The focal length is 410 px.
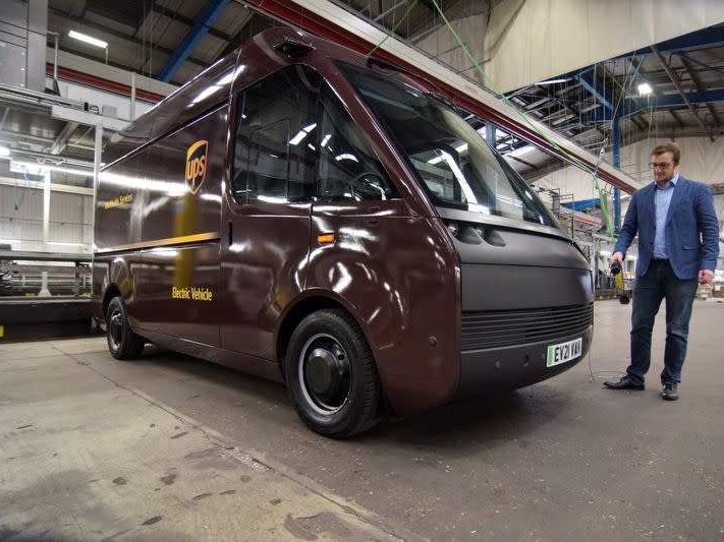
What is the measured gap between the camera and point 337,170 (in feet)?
6.40

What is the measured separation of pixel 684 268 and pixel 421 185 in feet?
6.40

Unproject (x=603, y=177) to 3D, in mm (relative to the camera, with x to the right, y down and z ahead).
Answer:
(7383, -2863, 12333)

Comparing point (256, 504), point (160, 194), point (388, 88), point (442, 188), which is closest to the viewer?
point (256, 504)

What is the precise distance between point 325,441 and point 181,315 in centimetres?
159

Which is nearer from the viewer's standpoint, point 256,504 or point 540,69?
point 256,504

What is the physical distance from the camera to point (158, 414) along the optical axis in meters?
2.35

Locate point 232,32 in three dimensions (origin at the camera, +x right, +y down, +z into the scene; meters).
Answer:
(-3.51, -6.53, 11.46)

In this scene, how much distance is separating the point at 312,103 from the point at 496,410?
1.94m

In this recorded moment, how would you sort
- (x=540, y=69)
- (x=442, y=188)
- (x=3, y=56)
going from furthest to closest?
(x=540, y=69), (x=3, y=56), (x=442, y=188)

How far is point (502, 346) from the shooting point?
1674mm

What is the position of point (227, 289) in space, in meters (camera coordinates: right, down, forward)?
(-0.79, 0.11, 2.47)

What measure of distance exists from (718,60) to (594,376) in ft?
48.5

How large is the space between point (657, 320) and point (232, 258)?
8.57 m

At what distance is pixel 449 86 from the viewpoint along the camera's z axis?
21.0 ft

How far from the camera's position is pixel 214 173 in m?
2.66

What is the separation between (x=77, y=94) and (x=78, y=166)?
186 cm

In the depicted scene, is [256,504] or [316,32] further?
[316,32]

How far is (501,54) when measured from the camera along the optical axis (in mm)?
6647

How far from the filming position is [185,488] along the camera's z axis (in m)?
1.49

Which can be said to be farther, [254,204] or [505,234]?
[254,204]

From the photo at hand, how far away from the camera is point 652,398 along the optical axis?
2570mm

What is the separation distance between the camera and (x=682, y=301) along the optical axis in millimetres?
2477
